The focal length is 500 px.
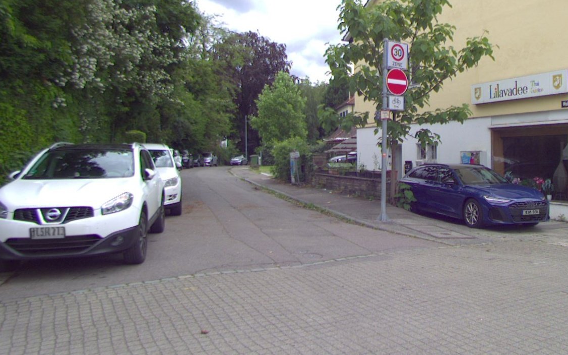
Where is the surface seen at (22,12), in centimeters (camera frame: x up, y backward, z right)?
(298, -997, -483)

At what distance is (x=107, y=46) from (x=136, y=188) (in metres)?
7.57

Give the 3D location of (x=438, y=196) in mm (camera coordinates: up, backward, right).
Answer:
(-491, -12541, 3994)

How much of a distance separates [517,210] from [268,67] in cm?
7230

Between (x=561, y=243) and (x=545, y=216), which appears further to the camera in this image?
(x=545, y=216)

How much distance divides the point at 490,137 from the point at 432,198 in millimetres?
3672

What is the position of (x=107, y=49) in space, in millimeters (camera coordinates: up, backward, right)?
(3084, -13060, -4359)

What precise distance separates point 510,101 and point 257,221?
332 inches

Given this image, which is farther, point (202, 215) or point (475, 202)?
point (202, 215)

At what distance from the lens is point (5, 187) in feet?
21.6

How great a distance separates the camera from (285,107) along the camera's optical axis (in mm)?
45397

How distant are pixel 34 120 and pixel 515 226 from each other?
10.4 metres

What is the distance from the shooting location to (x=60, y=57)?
34.2ft

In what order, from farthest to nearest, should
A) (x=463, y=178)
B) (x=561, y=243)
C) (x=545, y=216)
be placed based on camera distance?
(x=463, y=178) > (x=545, y=216) > (x=561, y=243)

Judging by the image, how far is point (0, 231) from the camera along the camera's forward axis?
20.4 ft

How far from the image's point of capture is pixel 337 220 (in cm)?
1156

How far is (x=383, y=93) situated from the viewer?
36.3 ft

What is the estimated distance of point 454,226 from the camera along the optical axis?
35.2 feet

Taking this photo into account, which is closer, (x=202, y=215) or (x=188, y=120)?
(x=202, y=215)

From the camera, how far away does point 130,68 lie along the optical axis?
14089 mm

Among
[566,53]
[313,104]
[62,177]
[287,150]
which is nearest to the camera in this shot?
[62,177]

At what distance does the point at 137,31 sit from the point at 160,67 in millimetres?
1160

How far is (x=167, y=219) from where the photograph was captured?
11.4 m
